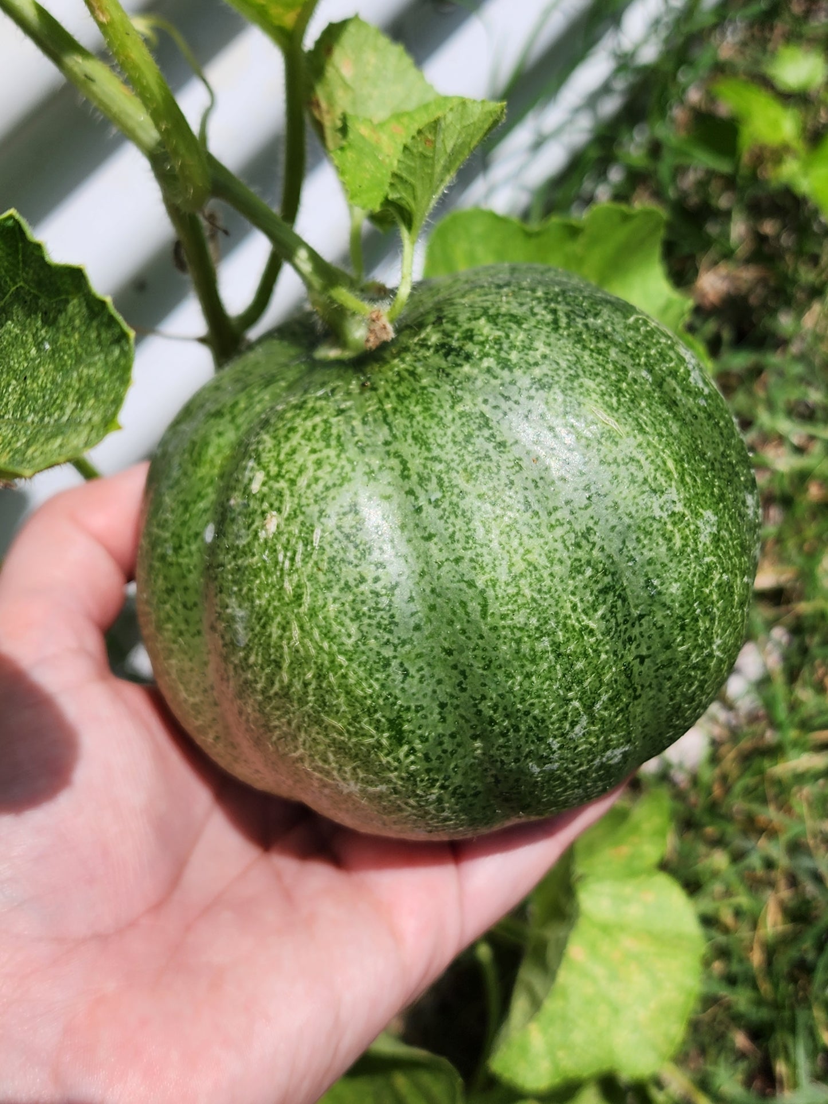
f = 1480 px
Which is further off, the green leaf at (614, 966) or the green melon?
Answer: the green leaf
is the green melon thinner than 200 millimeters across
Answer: yes
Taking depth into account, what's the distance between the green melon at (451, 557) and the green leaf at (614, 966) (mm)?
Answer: 151 millimeters
